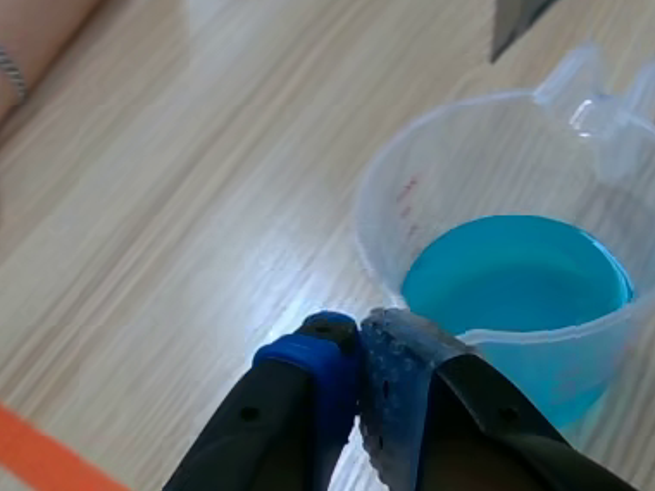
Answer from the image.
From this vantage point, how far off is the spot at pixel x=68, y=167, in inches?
15.1

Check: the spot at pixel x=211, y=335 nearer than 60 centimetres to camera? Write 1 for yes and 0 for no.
1

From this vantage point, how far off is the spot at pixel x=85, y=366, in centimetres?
29.4

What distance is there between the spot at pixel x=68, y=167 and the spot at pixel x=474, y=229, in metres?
0.240

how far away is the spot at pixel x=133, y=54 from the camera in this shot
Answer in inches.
17.3

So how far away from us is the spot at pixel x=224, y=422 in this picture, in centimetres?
8.9

